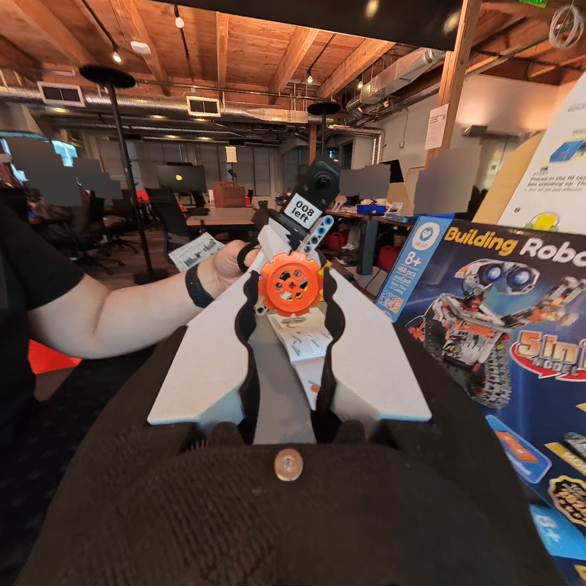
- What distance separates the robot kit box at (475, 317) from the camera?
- Estimated at 0.287 m.
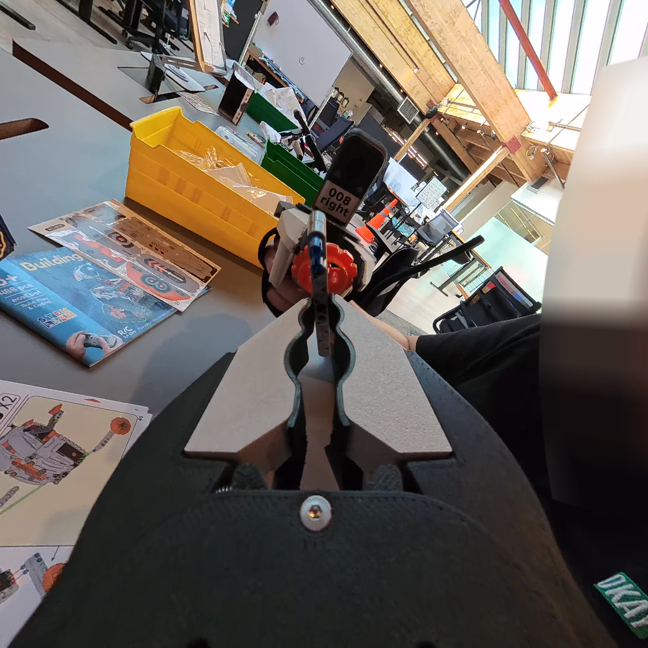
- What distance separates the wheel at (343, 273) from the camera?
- Estimated at 0.156 m.
